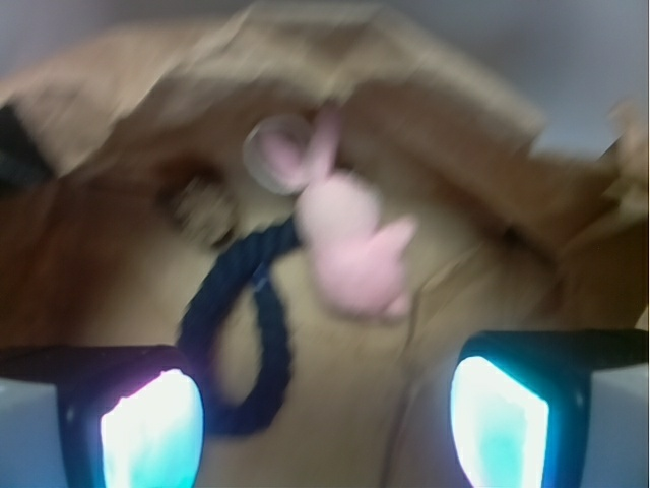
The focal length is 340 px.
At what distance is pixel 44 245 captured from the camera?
0.160m

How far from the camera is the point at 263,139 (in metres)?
0.142

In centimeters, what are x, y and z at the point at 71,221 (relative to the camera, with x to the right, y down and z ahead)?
(-12.7, -1.5, 17.2)

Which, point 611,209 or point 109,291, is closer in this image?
point 611,209

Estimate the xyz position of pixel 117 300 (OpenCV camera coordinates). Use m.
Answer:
(-0.100, 0.027, 0.171)

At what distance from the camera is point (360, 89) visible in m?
0.104

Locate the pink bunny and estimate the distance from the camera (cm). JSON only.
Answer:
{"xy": [350, 239], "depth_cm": 13.4}

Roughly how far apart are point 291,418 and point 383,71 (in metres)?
0.157

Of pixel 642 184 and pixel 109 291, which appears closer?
pixel 642 184

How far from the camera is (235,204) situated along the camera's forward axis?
174 millimetres

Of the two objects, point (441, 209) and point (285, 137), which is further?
point (441, 209)

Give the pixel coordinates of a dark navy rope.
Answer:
[239, 337]

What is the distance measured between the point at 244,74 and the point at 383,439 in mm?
171

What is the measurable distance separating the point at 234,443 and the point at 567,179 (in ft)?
0.582

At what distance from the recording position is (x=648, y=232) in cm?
7.4

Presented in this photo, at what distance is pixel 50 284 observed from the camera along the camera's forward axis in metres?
0.166

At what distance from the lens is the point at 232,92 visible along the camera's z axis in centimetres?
9.5

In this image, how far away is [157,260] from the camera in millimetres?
174

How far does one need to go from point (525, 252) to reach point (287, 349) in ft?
0.413
